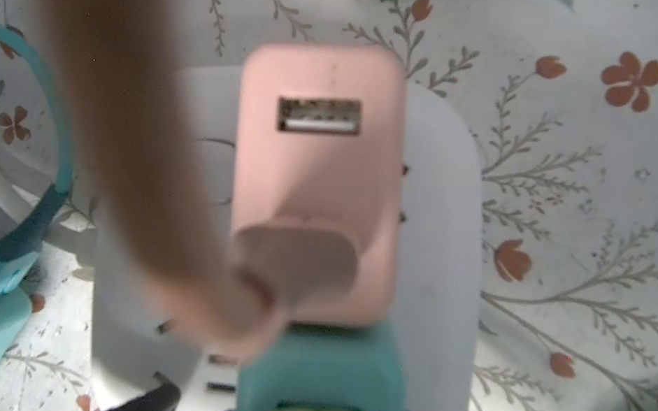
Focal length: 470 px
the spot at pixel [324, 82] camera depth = 0.07 m
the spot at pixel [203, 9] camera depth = 0.15 m
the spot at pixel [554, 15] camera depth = 0.14 m
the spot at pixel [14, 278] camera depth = 0.14 m
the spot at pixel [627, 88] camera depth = 0.14 m
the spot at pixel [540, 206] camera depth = 0.14 m
